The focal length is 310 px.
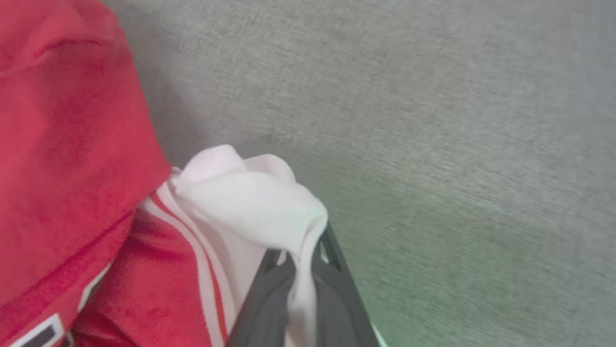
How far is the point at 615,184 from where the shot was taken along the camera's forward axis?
14.9cm

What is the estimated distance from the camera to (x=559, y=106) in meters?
0.156

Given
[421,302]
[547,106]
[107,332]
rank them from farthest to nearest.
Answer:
[547,106] > [421,302] > [107,332]

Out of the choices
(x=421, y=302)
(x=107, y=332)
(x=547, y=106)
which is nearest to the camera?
(x=107, y=332)

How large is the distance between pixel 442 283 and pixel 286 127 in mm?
97

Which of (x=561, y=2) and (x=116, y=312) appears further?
(x=561, y=2)

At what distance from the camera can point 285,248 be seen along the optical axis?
0.084 m

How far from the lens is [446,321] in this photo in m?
0.134

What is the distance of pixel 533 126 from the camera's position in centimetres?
15.2

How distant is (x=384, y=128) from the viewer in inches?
5.84

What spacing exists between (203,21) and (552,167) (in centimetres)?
18.5

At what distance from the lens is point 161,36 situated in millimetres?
154

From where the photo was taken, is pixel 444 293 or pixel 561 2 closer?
pixel 444 293

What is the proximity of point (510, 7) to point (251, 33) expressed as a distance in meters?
0.141

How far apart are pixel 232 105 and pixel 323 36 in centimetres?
5.8

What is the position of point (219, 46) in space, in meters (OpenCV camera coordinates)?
(-0.044, -0.064, 0.154)

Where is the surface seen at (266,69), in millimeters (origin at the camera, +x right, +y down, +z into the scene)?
(-21, -51, 152)

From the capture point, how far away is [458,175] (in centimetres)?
14.5

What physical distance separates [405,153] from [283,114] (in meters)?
0.059

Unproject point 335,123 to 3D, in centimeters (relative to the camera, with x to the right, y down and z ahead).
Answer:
(1.3, -2.4, 14.8)

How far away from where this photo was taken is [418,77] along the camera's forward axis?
155 mm

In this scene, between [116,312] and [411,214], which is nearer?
[116,312]

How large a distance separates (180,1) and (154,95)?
0.179 feet
